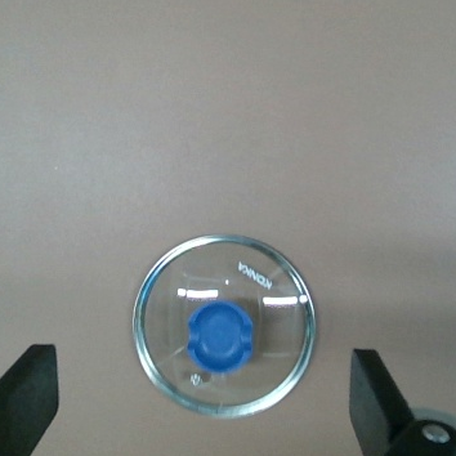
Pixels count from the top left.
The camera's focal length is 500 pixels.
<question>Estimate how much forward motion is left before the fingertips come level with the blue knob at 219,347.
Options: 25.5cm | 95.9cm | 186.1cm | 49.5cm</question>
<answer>25.5cm</answer>
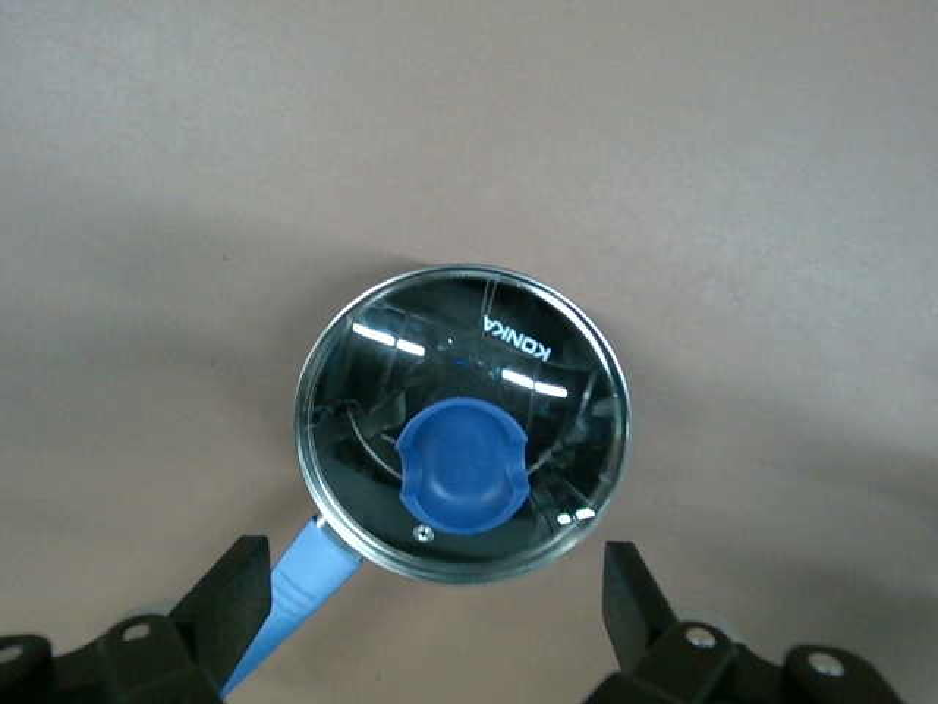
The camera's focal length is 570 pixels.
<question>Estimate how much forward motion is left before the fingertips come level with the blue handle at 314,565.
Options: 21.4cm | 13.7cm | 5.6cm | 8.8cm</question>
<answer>13.7cm</answer>
